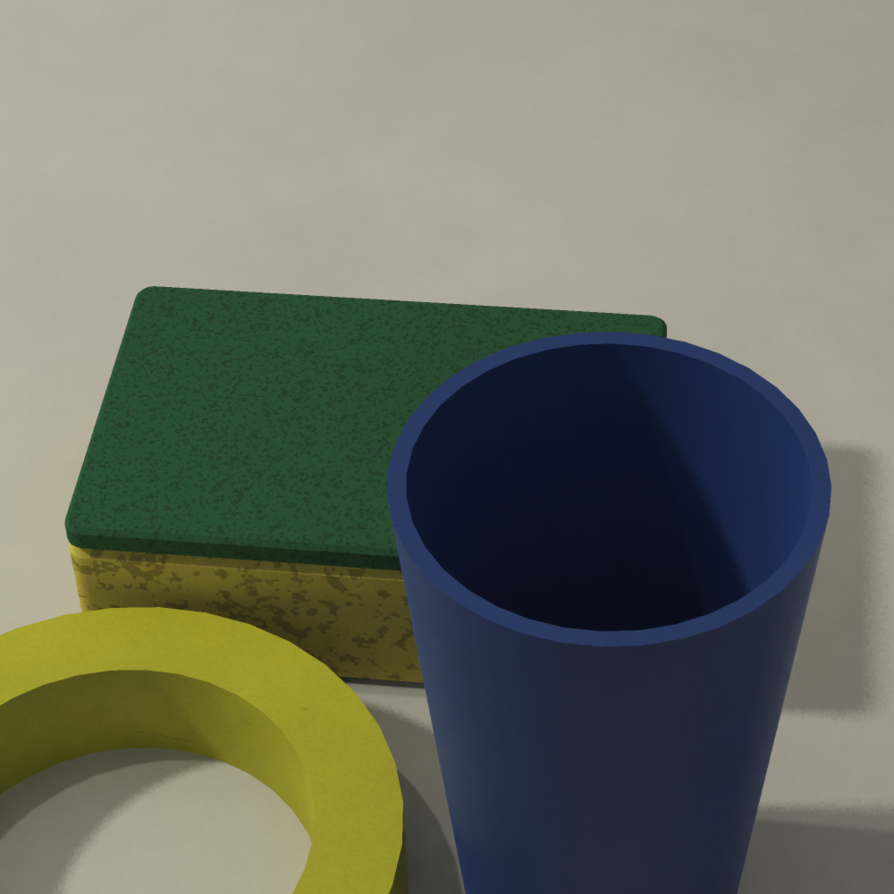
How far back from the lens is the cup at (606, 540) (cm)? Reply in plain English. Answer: Measured from the camera, the cup at (606, 540) is 45.3 centimeters away.
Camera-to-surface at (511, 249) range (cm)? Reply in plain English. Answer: The estimated depth of the surface at (511, 249) from the camera is 62.2 centimeters.
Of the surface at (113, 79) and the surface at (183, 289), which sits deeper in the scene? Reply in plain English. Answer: Given the surface at (113, 79) and the surface at (183, 289), the farther one from the lens is the surface at (113, 79).
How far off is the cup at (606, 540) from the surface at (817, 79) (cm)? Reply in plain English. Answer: The actual distance between the surface at (817, 79) and the cup at (606, 540) is close to 25.2 centimeters.
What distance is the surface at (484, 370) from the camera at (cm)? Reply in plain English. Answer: Relative to the camera, the surface at (484, 370) sits at a depth of 42.2 centimeters.
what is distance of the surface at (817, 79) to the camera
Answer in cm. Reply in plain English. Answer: The z-distance from the camera to the surface at (817, 79) is 66.8 centimeters.
